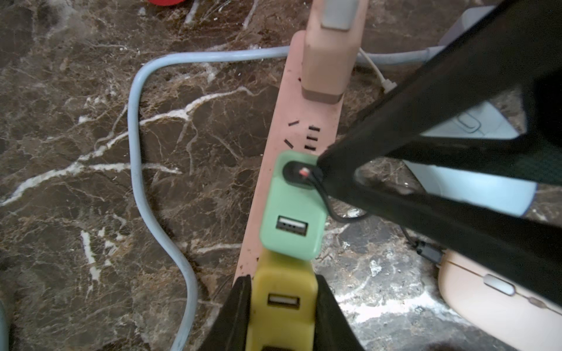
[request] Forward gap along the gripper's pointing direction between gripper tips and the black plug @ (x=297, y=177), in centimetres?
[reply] approx. 0.7 centimetres
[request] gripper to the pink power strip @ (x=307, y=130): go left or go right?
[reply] right
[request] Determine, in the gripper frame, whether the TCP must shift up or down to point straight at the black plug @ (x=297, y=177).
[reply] up
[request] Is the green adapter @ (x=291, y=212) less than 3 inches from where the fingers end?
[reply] yes
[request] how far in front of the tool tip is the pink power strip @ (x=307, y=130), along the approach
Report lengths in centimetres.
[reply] approx. 6.7 centimetres
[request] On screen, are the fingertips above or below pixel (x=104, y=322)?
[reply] above
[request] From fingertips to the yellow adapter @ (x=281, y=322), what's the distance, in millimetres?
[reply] approx. 22 millimetres
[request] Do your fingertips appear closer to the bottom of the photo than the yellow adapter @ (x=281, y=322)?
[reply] no
